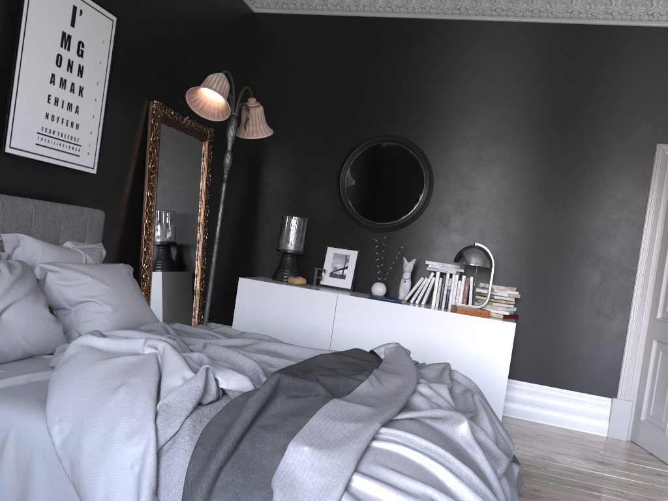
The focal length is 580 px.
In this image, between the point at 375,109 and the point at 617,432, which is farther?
the point at 375,109

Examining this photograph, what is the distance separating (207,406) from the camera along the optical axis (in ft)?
6.66

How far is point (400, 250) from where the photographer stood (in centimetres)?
547

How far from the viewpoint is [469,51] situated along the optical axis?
5.33 m

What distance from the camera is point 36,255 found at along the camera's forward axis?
10.3 feet

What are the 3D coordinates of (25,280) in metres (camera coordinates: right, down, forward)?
(-1.41, 0.09, 2.65)

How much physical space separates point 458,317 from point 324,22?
10.4 ft

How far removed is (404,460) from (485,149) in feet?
13.2

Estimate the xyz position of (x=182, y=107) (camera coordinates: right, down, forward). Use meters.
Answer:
(-1.28, -1.30, 4.87)

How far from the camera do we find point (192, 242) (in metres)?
5.14

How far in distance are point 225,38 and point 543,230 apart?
3.41 m

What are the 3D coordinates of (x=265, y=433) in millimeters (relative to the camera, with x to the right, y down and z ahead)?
(-212, 529, 1784)

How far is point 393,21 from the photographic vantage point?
217 inches

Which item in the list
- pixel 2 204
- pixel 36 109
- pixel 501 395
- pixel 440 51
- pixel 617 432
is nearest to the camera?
pixel 2 204

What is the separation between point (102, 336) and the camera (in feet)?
7.63

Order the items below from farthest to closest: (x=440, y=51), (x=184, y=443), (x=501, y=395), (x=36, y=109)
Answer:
(x=440, y=51) > (x=501, y=395) > (x=36, y=109) > (x=184, y=443)

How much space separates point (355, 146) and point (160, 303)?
233 cm

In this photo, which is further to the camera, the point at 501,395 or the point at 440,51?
the point at 440,51

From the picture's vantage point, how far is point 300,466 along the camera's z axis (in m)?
1.66

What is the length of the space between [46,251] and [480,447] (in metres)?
2.45

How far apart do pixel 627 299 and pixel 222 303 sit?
3792 mm

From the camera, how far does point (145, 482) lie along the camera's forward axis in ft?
5.43
